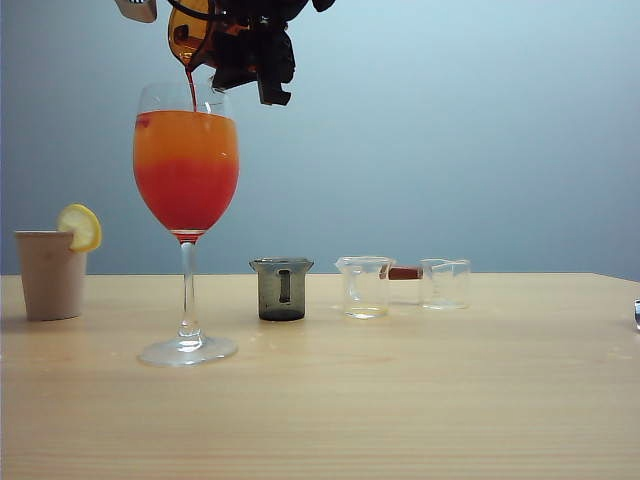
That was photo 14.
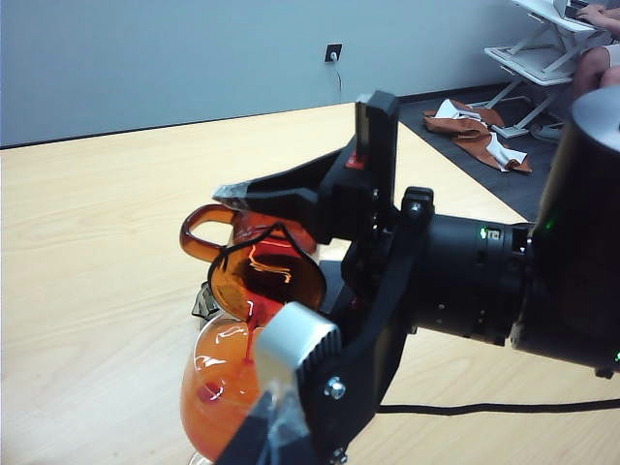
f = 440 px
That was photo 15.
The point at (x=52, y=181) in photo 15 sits 0.61 metres from the camera.
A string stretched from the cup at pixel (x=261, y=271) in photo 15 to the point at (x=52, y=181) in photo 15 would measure 0.53 metres.
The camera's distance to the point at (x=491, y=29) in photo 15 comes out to 3.02 metres.
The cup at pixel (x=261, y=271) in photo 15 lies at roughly 0.22 metres from the camera.
